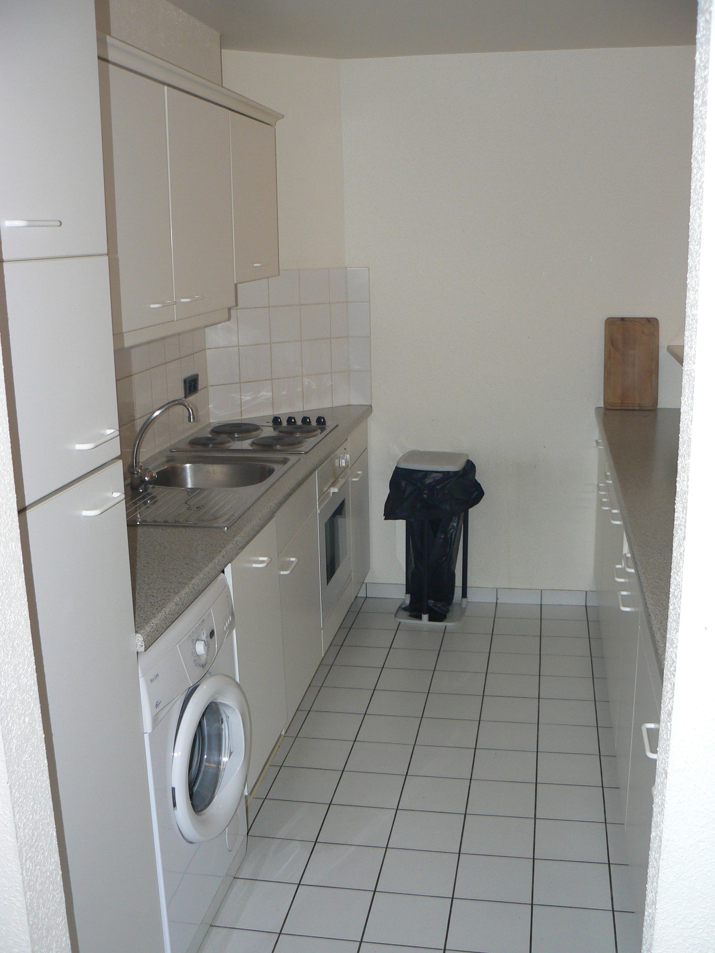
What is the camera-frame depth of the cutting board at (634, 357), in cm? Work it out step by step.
Edges: (631, 317), (630, 409)
Real size across the line of sight ≈ 38.9 cm
Size in the image = sqrt((631 - 630)^2 + (409 - 317)^2) = 92 px
Focal length ≈ 990 px
Depth = focal length * real size / size in the image = 990 * 38.9 / 92 = 418.6 cm
